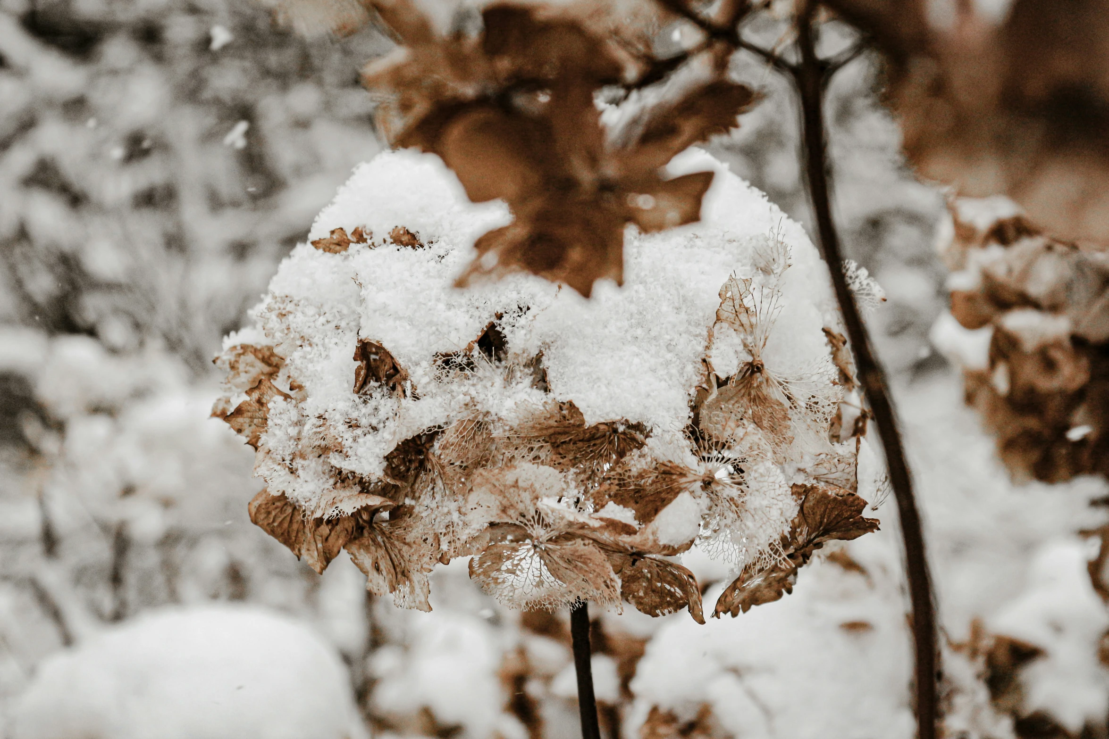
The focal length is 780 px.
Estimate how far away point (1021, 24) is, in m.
0.075
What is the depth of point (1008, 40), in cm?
7.6
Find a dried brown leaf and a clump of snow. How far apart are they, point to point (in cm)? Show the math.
Dried brown leaf: at (799, 545), depth ≈ 16.0 cm
Clump of snow: at (552, 340), depth ≈ 16.1 cm
Gap across the image ≈ 6.6 cm
Depth gap = 16.1 - 16.0 = 0.1 cm
Straight-line distance = √(gap across the image² + depth gap²) = √(6.6² + 0.1²) = 6.6 cm
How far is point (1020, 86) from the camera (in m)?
0.076
